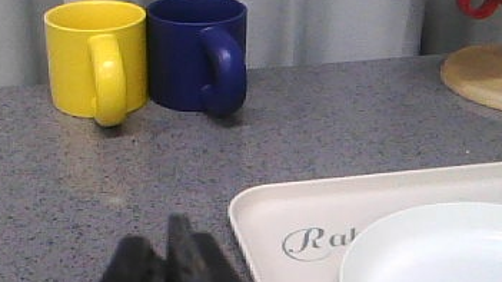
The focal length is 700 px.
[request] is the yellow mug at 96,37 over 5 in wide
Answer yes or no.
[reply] no
